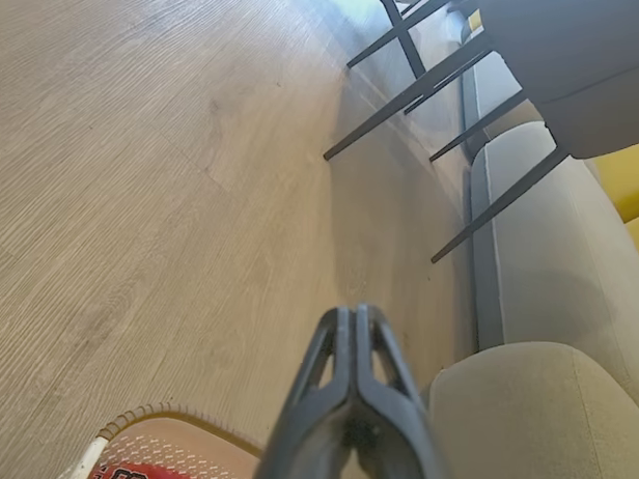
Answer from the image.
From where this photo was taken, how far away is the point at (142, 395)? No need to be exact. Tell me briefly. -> Roughly 57 cm.
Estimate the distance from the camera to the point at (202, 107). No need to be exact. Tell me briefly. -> 91 cm from the camera.
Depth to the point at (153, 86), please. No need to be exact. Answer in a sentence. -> The depth is 85 cm.
